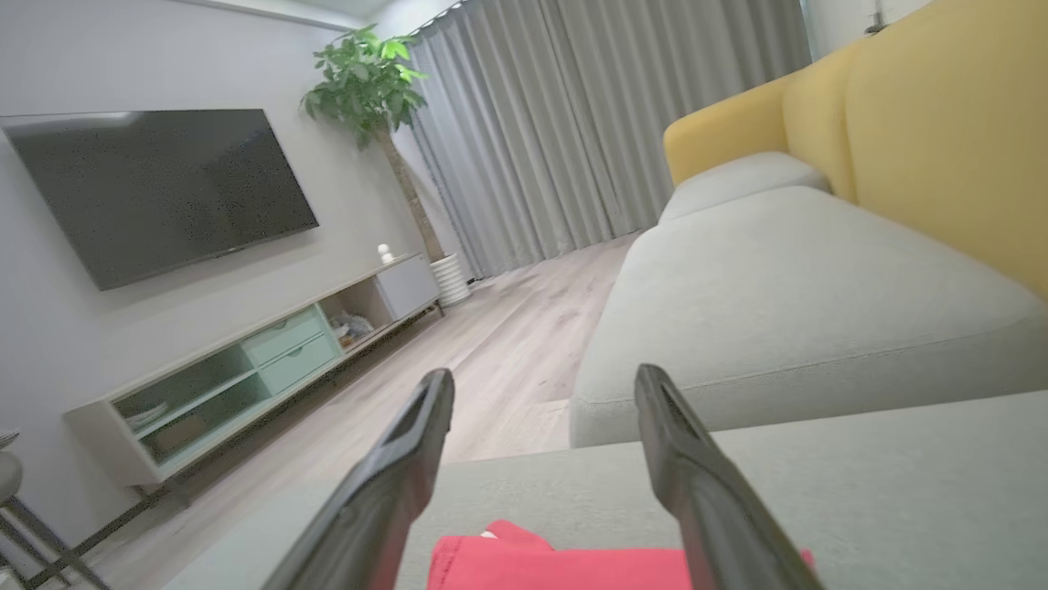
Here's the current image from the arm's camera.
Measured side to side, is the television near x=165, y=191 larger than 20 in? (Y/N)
Y
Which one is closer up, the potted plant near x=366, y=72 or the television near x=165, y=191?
The nearer one is the television.
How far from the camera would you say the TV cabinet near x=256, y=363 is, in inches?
Close to 79 in.
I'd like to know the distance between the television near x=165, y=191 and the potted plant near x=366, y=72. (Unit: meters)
About 1.43 m, straight-line.
